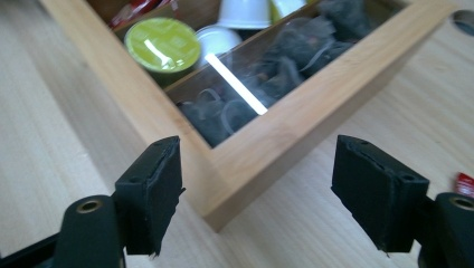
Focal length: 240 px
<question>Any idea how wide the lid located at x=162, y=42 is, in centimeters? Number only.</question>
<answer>5.2</answer>
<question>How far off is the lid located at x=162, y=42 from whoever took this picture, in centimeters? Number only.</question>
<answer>17.6</answer>
